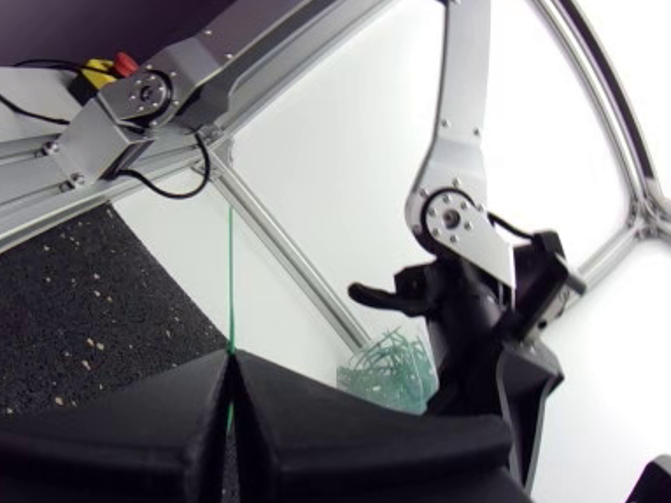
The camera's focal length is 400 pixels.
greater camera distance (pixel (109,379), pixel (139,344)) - Pixel (139,344)
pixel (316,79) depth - 68.4 cm
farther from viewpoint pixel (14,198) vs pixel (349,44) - Pixel (349,44)
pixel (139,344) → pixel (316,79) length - 57.5 cm
